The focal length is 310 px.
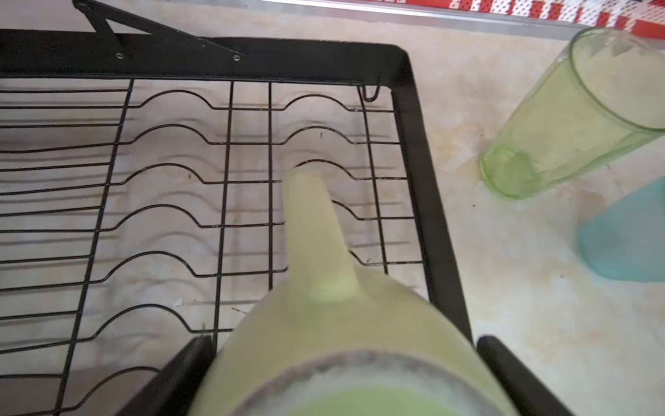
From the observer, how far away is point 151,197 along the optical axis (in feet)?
0.857

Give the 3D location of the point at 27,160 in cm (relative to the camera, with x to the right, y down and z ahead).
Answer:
(-25.4, -3.8, 26.4)

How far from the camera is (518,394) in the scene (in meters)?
0.072

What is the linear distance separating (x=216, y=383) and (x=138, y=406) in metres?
0.024

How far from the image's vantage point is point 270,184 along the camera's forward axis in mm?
269

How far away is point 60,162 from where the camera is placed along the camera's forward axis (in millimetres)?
265

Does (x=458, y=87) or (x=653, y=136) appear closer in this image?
(x=653, y=136)

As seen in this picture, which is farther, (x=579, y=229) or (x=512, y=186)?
(x=579, y=229)

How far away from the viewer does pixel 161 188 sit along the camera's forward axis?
0.263 metres

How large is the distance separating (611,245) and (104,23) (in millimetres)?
445

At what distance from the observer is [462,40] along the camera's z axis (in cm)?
38.3

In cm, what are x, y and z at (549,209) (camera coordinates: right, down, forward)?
(22.4, 0.1, 31.4)

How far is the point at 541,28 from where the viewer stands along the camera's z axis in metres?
0.416

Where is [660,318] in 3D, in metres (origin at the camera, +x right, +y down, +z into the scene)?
(0.306, 0.096, 0.287)

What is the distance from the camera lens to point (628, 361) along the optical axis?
271 mm

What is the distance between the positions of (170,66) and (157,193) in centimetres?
10.8

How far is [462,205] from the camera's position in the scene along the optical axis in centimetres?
30.6

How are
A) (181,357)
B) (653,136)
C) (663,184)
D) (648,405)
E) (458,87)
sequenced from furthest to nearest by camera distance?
1. (458,87)
2. (648,405)
3. (663,184)
4. (653,136)
5. (181,357)

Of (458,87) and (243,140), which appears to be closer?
(243,140)

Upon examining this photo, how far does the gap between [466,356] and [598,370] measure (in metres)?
0.301

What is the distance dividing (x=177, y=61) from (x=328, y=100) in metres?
0.141

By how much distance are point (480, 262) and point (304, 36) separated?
0.303 meters

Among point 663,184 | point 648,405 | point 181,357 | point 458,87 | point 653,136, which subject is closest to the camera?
point 181,357
